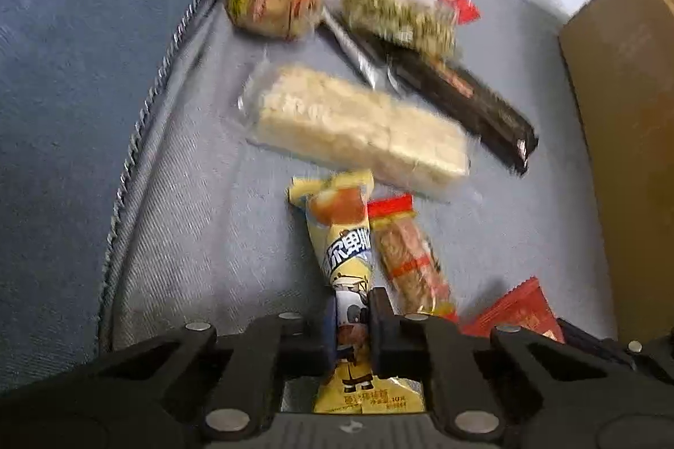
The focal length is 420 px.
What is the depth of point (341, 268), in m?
0.15
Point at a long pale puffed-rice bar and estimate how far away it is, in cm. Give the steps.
Pixel: (326, 119)
Edge pixels: (260, 97), (468, 167)
Size in pixels = √((468 - 260)² + (167 - 97)²) = 219 px
Physical size ≈ 11.0 cm
Distance = focal length × physical size / size in pixels = 420 × 11.0 / 219 = 21.1 cm
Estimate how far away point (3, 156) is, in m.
0.06
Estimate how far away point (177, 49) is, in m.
0.19
